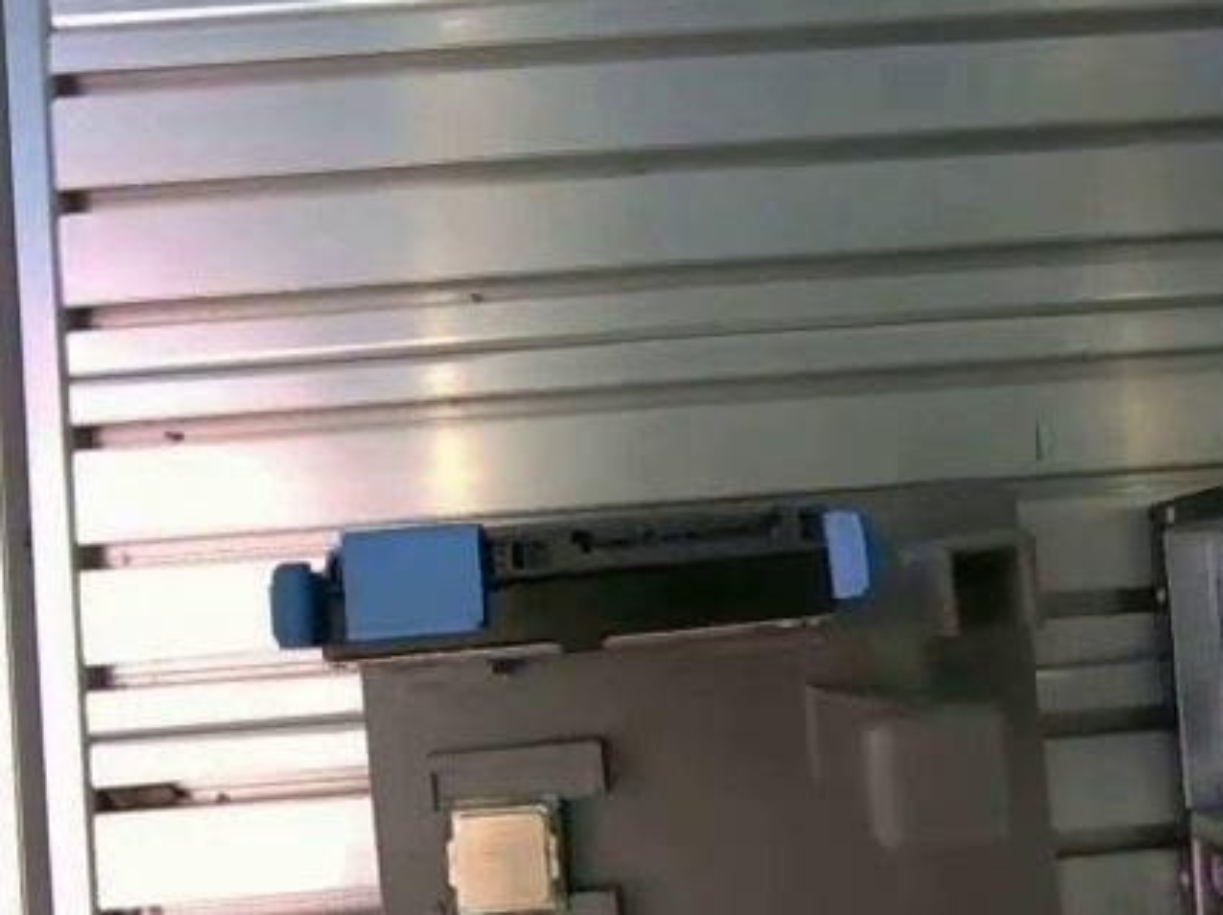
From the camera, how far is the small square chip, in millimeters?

353 millimetres

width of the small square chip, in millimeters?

35 millimetres

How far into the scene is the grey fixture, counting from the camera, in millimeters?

368 millimetres

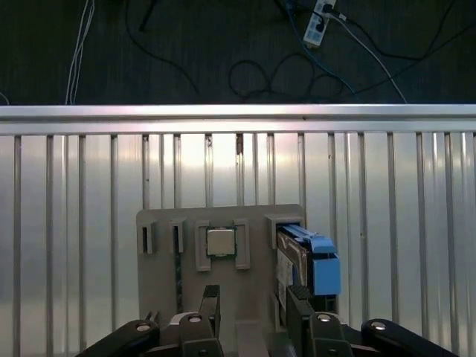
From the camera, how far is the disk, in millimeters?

221 millimetres

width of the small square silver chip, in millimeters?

33 millimetres

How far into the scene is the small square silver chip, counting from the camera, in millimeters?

352 millimetres

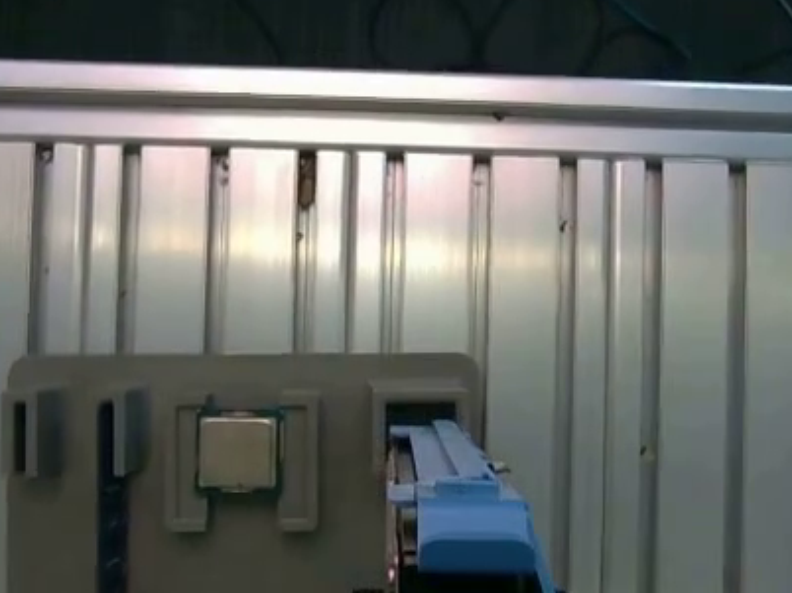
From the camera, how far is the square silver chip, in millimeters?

331 millimetres

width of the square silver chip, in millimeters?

34 millimetres

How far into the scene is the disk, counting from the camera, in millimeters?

120 millimetres

